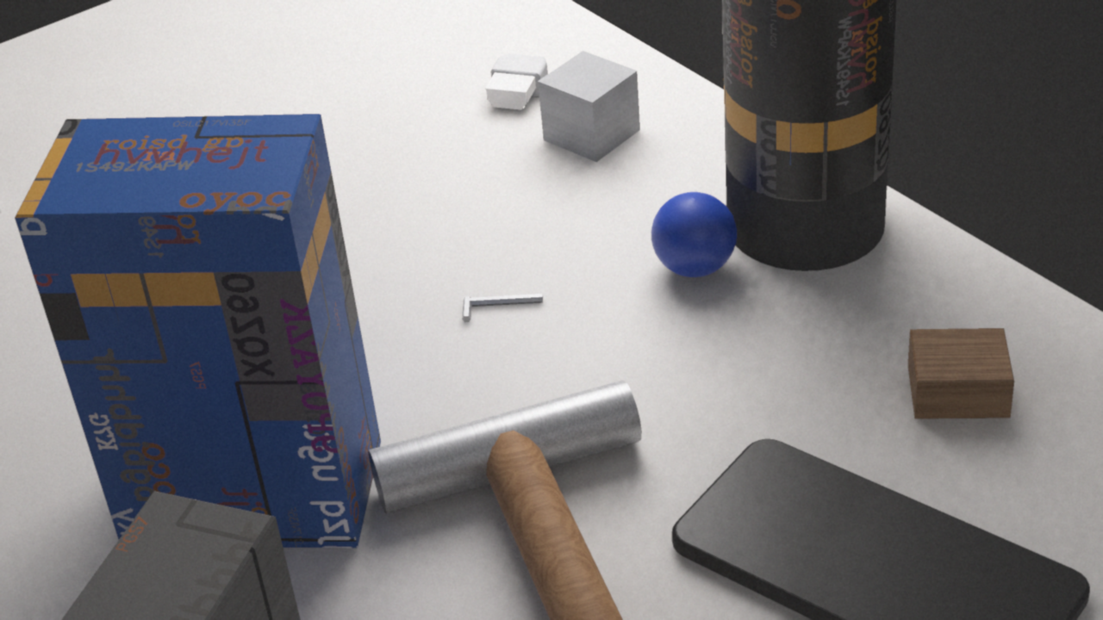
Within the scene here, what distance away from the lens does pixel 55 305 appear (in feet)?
2.152

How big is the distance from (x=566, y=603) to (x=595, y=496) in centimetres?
8.3

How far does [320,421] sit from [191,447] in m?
0.055

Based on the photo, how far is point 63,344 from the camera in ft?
2.191

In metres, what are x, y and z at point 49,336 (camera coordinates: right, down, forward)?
(-0.236, 0.012, 0.849)

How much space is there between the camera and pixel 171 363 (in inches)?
26.37

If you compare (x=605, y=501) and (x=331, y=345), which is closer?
(x=331, y=345)

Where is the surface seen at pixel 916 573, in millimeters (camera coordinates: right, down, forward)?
(138, 99, 682)

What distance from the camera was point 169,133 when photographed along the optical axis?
0.666 m

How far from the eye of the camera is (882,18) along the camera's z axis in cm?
77.5

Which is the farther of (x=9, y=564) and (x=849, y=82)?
(x=849, y=82)

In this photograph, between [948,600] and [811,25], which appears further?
[811,25]

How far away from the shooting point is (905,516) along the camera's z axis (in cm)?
70.6

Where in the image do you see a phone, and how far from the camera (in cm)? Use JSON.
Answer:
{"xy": [862, 548], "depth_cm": 69.4}

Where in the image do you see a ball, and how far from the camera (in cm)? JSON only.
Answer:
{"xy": [694, 234], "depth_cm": 82.0}

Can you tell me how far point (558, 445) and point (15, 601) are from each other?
22.5 cm

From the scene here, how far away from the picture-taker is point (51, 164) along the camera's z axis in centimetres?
65.5

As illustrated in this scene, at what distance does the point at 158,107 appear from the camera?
1.002 meters

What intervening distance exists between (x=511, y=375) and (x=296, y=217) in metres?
0.195
